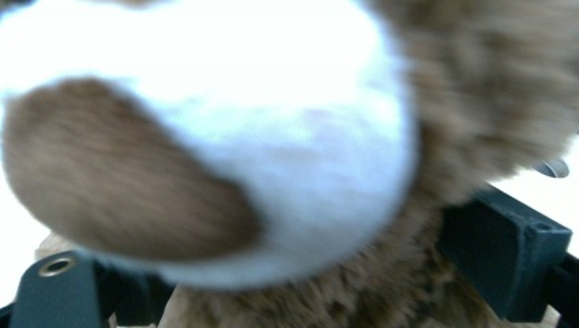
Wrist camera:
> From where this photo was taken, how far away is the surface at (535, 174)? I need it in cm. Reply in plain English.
The surface at (535, 174) appears at a camera distance of 29.7 cm.
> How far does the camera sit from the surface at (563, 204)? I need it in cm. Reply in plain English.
Along the camera's viewing axis, the surface at (563, 204) is 27.5 cm out.
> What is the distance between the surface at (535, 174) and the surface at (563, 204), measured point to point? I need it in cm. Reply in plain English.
distance from the surface at (535, 174) to the surface at (563, 204) is roughly 3.5 cm
